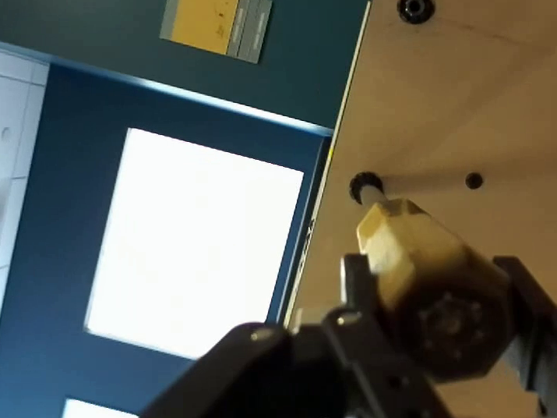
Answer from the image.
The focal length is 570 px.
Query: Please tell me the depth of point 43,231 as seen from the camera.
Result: 4.39 meters.
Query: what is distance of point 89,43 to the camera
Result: 2.31 meters.
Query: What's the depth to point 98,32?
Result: 2.30 meters.
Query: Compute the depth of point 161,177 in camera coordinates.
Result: 4.22 meters.
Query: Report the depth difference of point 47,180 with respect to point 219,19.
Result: 2.13 meters.
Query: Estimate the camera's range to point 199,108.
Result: 4.14 meters.
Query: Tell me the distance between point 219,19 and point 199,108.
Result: 1.94 meters.
